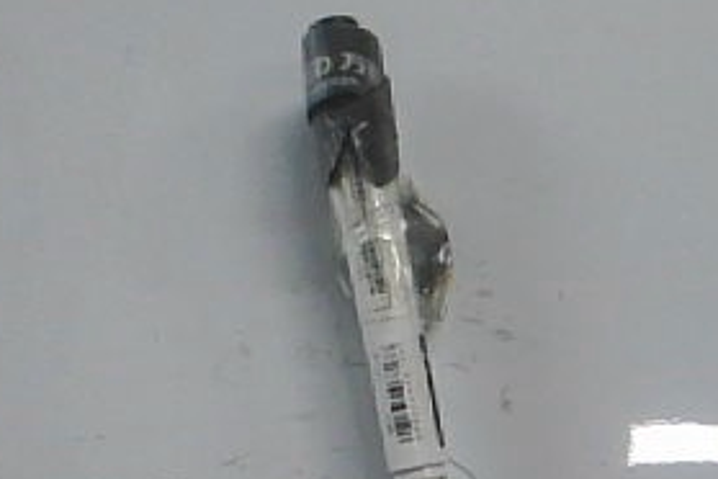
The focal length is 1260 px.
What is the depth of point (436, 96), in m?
0.336
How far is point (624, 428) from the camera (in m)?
0.323
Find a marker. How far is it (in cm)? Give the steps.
Location: (397, 245)
Edge pixels: (341, 17), (445, 477)
Apparent size = sqrt((445 - 341)^2 + (477 - 17)^2) = 472 px
Actual size: about 11.5 cm
Distance = focal length * actual size / apparent size = 1260 * 11.5 / 472 = 30.7 cm
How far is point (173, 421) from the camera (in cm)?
32.6
